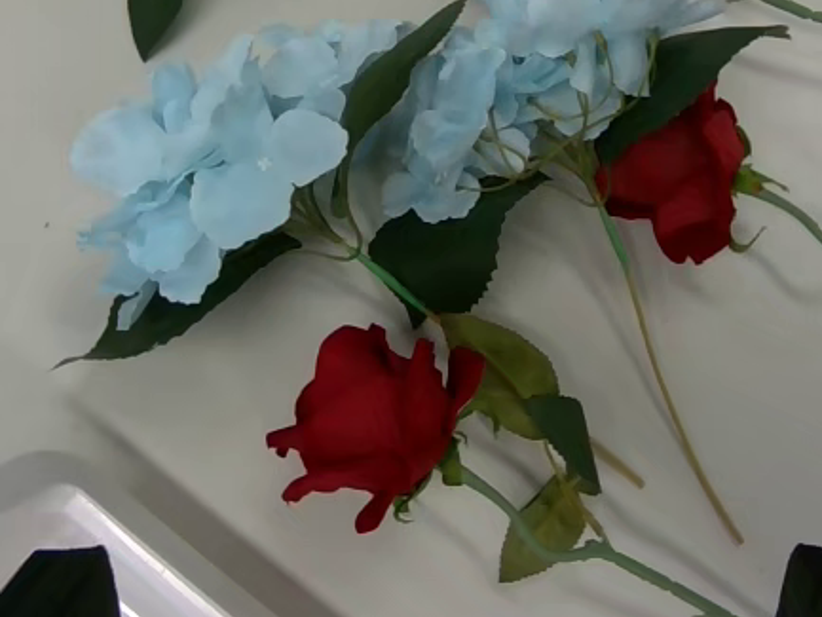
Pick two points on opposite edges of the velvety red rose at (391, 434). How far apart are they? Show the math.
Physical span: about 6.0 cm
Edge pixels: (308, 384), (438, 463)
Apparent span = sqrt((438 - 308)^2 + (463 - 384)^2) = 152 px
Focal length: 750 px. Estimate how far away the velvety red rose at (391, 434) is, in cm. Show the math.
Distance = focal length * physical span / apparent span = 750 * 6.0 / 152 = 29.6 cm
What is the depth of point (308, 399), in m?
0.291
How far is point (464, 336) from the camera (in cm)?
34.8
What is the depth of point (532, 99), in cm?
31.8
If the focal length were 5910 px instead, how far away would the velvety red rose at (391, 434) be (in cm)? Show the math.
Distance = focal length * physical span / apparent span = 5910 * 6.0 / 152 = 233.3 cm
